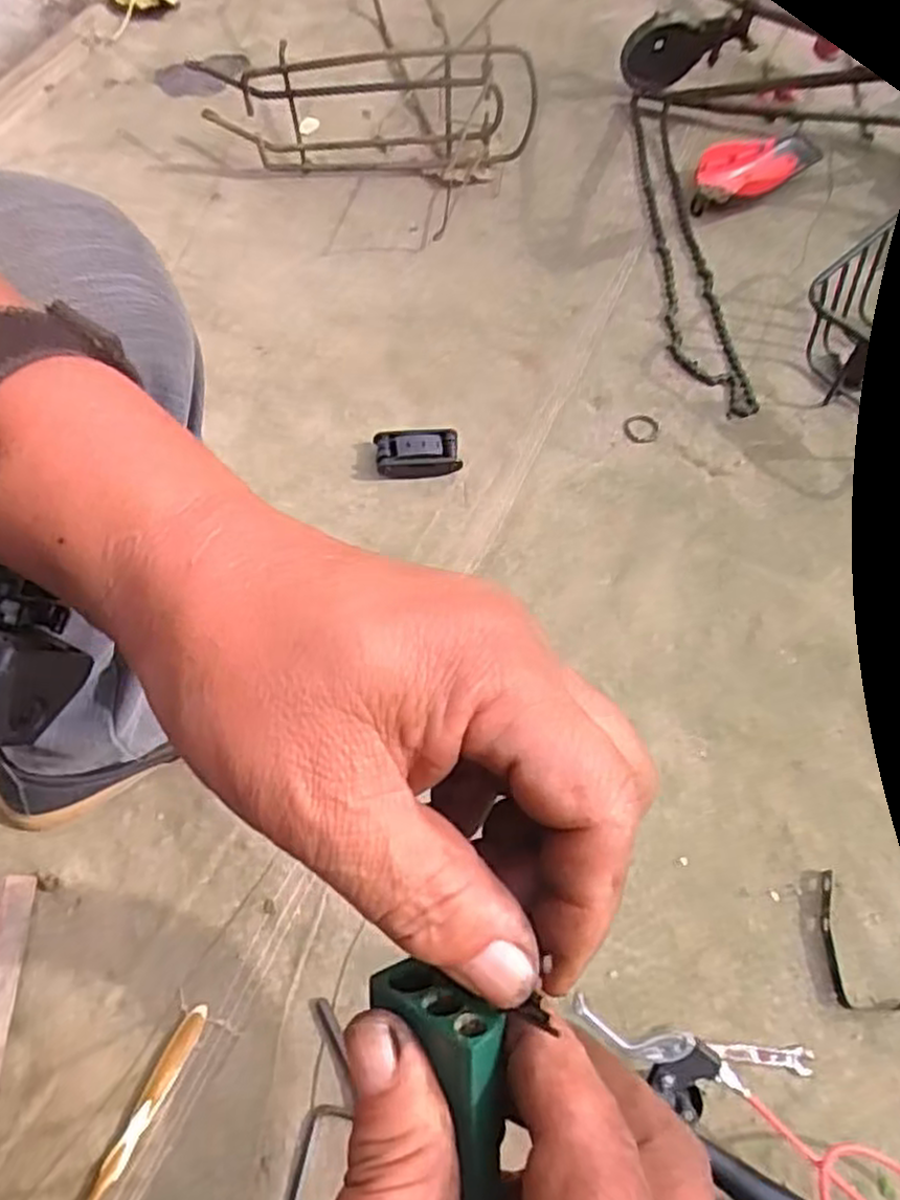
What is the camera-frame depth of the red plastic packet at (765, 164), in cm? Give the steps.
Edge pixels: (696, 168), (818, 161)
Real size parallel to the image plane ~ 14.4 cm
Size in the image = sqrt((818 - 696)**2 + (168 - 161)**2) = 122 px
Focal length ~ 770 px
Depth = focal length * real size / size in the image = 770 * 14.4 / 122 = 90.9 cm
